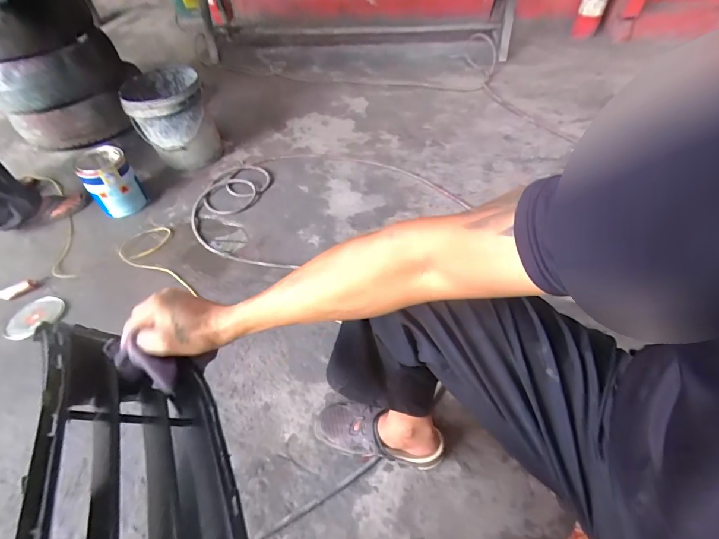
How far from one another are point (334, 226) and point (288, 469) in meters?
0.765

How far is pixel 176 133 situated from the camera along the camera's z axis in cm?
137.0

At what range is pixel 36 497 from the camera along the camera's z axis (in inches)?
10.91

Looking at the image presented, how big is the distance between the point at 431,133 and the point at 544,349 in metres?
1.335

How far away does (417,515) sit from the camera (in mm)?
681

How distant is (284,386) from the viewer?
2.912 feet

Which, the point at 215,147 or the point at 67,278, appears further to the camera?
the point at 215,147

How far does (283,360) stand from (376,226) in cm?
59.2

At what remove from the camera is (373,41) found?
2.221m

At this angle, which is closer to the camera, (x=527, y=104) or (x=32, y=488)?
(x=32, y=488)

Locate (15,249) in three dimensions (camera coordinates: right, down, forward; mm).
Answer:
(-1205, -70, 1287)

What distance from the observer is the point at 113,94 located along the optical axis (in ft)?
5.189

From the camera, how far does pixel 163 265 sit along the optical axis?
119.4 cm

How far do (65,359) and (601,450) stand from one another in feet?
1.961

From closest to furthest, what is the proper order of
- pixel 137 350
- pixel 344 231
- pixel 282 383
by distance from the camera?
pixel 137 350 < pixel 282 383 < pixel 344 231

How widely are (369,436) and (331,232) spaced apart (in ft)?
2.350

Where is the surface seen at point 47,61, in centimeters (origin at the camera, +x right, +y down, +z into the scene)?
(-121.5, -81.0, 142.8)

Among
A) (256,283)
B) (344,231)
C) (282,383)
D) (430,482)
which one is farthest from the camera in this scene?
(344,231)

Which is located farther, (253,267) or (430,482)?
(253,267)

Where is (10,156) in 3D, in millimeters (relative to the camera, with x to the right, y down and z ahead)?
(-1638, -532, 1724)

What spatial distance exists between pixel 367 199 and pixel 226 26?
180.1 centimetres

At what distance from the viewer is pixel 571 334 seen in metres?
0.433

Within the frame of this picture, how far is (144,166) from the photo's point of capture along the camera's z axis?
177.0 centimetres
